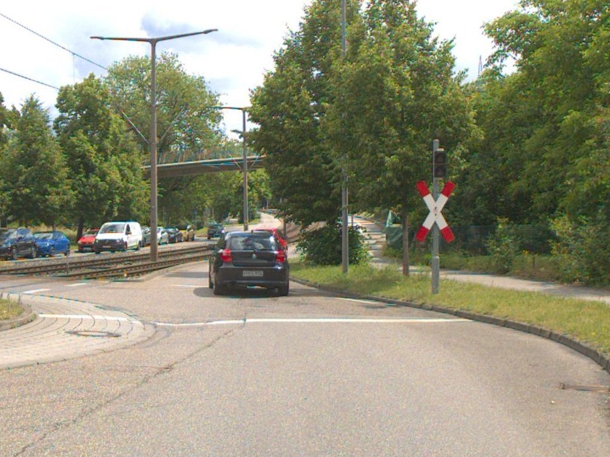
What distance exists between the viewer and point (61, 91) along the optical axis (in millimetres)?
78242

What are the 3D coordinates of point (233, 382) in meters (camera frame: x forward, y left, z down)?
(10.66, 0.72, 1.49)

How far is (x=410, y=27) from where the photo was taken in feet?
88.6

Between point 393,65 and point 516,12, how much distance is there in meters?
9.11

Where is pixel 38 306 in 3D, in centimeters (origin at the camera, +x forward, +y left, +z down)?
(1894, 486, 137)

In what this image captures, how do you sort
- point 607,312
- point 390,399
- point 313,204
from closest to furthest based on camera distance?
1. point 390,399
2. point 607,312
3. point 313,204

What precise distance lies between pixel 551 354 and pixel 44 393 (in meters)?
7.14

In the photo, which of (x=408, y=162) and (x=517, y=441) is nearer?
(x=517, y=441)

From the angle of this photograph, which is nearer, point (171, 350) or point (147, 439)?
point (147, 439)

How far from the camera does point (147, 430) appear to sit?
316 inches

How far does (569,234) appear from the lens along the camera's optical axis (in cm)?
2553

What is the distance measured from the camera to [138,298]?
22813mm

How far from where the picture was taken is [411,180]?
26.1 m

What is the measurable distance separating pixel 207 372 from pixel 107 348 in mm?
2515

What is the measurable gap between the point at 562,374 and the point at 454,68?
15.3 metres

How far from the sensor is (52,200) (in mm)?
66633

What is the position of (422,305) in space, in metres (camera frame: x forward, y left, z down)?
(21.78, -2.37, 1.50)

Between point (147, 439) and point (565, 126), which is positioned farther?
point (565, 126)

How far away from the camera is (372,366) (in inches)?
481

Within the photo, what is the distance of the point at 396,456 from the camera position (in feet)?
24.6

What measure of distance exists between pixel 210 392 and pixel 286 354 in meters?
3.24

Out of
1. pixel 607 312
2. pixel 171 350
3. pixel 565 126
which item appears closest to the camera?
pixel 171 350

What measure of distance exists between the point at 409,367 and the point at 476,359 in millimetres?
1287
